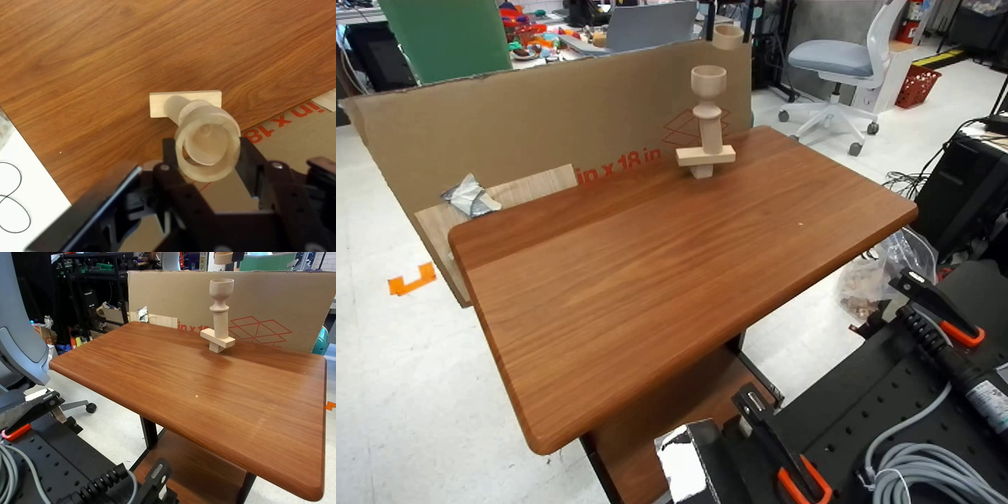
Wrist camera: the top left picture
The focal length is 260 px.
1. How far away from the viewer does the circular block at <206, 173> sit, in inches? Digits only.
6.6
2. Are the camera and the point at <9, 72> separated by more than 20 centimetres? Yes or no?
yes
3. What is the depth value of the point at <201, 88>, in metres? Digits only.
0.358
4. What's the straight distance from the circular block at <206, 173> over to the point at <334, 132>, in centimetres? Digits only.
25.2
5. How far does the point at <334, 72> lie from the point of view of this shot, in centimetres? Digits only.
36.7
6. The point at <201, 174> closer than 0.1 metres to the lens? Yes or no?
no
